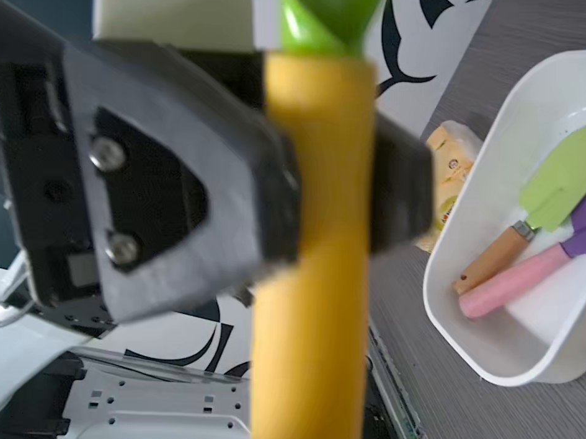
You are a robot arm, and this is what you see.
> Report the depth value at the point at 98,229. A rough figure will do.
Along the camera's viewing axis, the point at 98,229 is 11 cm out.
> If I'm looking through this camera, how far away is the point at 514,181? A rough figure will do.
The distance between the lens and the point at 514,181 is 38 cm.
> What is the distance between the camera and the point at 4,415? A rough figure will do.
The scene depth at the point at 4,415 is 37 cm.
> If you measured straight from the point at 531,144 to the point at 4,415 with a ruler, what would you get? A rough figure will do.
From the point at 531,144 to the point at 4,415 it is 51 cm.
> What is the depth separation between the point at 32,239 and the point at 506,210, the farther of the two? A rough figure will do.
Measured from the camera, the point at 506,210 sits behind the point at 32,239 by 26 cm.
> Can you estimate how far the point at 32,239 is from the point at 98,229? A rough figure will do.
The straight-line distance between the point at 98,229 and the point at 32,239 is 3 cm.
